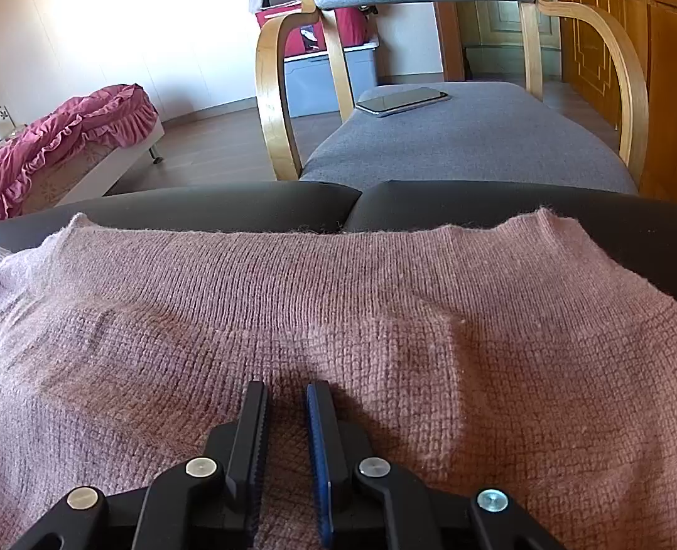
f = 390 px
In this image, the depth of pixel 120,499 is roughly 6.4 cm.
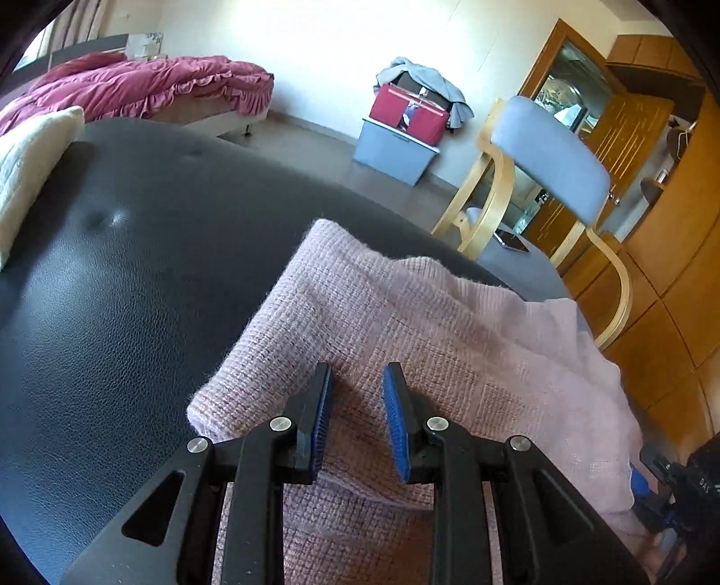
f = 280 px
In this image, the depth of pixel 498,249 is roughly 56.1 cm.
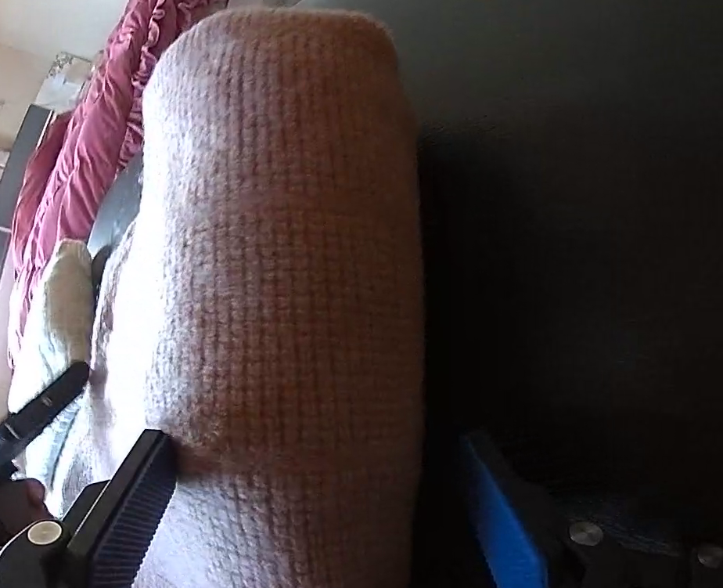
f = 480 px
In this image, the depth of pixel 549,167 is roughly 12.3 cm.
